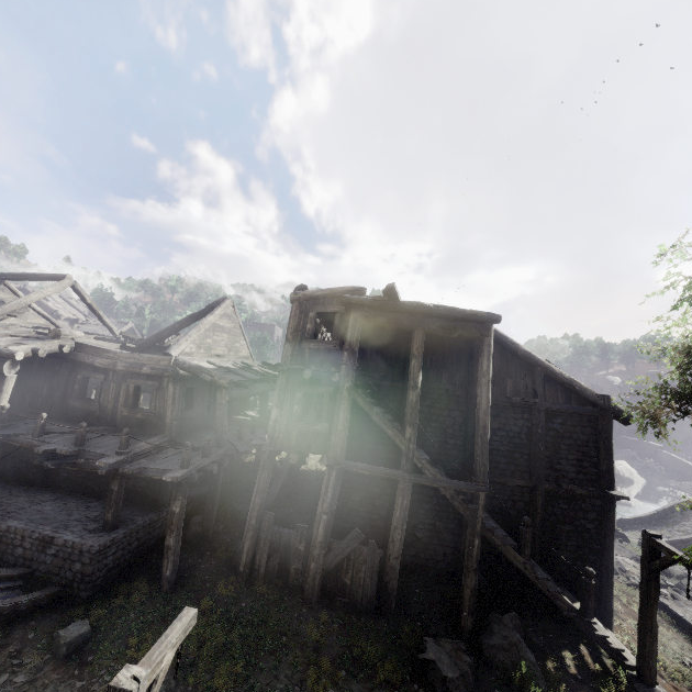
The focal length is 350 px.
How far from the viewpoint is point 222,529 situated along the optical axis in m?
13.4

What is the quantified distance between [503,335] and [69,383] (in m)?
17.3

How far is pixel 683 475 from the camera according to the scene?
151ft

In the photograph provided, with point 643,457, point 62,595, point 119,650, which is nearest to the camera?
point 119,650

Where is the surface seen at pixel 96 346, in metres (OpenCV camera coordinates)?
(-10.02, 0.04, 14.05)

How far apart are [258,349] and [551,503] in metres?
45.2

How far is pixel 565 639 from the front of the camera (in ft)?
36.7

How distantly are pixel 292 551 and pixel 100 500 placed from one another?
25.3 ft

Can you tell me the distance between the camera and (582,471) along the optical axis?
12.9 m

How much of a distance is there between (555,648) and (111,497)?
47.1 feet

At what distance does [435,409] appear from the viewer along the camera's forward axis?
1360 cm

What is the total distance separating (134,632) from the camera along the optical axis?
9.18 m

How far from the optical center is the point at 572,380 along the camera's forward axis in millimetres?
13275

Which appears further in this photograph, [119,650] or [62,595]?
[62,595]

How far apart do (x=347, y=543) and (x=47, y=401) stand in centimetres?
1294

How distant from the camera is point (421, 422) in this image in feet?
44.6

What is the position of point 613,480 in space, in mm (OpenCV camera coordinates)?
(9537, 4812, 12583)

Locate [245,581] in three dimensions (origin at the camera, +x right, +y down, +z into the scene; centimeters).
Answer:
(-321, 751, 1120)

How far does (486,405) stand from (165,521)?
39.3 feet

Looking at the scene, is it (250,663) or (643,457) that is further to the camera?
(643,457)

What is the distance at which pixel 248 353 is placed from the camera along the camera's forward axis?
21.2m

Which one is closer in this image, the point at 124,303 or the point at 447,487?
the point at 447,487

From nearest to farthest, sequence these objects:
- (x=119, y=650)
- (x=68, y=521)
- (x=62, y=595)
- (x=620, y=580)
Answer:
(x=119, y=650), (x=62, y=595), (x=68, y=521), (x=620, y=580)
